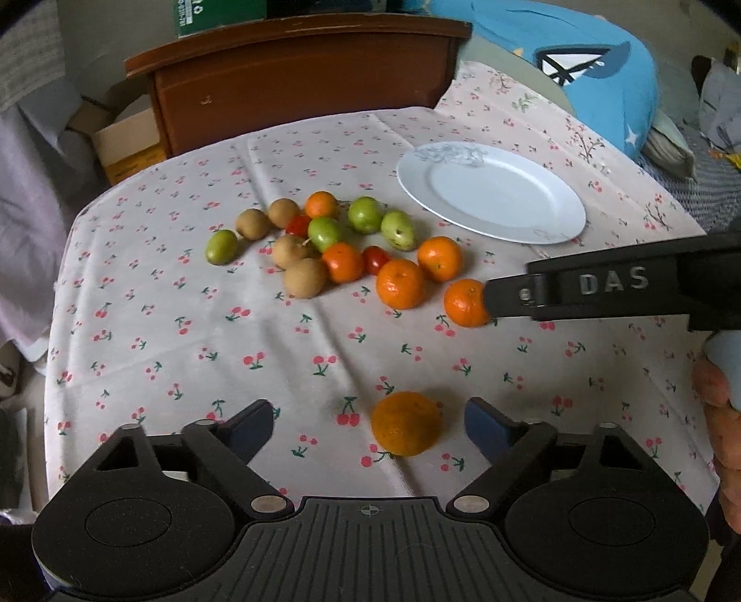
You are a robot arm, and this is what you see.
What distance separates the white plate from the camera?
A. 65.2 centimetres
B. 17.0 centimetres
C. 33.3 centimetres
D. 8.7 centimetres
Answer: C
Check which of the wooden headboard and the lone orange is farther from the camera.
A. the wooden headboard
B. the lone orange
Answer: A
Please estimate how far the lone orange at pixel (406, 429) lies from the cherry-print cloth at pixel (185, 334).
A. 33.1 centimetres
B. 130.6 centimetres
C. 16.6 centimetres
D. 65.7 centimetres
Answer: C
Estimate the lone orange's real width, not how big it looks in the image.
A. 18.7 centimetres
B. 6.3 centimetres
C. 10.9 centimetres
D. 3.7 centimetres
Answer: D
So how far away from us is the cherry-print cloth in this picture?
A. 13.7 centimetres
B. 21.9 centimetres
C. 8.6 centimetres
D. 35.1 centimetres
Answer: B
